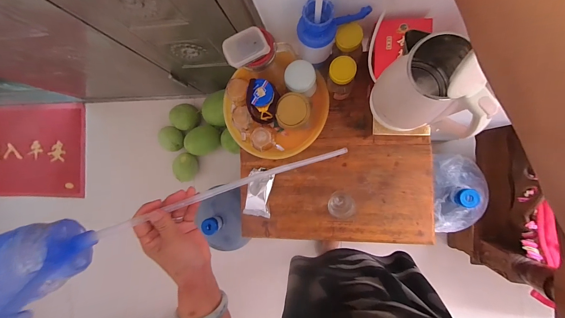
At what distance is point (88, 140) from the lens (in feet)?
4.66

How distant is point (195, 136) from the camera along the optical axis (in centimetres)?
122.4

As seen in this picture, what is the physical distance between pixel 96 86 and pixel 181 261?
150.2 cm

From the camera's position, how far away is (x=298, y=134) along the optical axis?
749 millimetres

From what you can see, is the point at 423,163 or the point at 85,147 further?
the point at 85,147

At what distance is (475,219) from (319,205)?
550 millimetres

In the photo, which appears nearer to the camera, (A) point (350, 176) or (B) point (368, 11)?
(B) point (368, 11)

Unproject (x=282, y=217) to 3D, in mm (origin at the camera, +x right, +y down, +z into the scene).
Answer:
(0, 179, 762)

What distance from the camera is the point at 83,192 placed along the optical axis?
1407mm

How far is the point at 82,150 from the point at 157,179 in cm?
42.0

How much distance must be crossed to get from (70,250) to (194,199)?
145 mm

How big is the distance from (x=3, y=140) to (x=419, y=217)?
83.77 inches

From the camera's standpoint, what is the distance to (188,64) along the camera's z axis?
3.105 ft

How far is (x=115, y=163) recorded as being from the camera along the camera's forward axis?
1505 mm

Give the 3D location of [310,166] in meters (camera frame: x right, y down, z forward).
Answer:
(0.086, 0.024, 0.756)

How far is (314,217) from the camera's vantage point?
29.12 inches

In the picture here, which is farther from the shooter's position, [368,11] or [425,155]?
[425,155]

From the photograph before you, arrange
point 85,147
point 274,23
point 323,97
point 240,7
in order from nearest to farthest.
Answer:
point 240,7, point 274,23, point 323,97, point 85,147

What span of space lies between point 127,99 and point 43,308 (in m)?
1.14

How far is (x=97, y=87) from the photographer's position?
1.40 meters

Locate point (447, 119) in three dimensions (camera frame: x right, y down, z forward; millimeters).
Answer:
(321, -77, 482)

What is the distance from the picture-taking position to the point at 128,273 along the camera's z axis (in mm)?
1550

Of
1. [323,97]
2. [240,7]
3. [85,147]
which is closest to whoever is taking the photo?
[240,7]
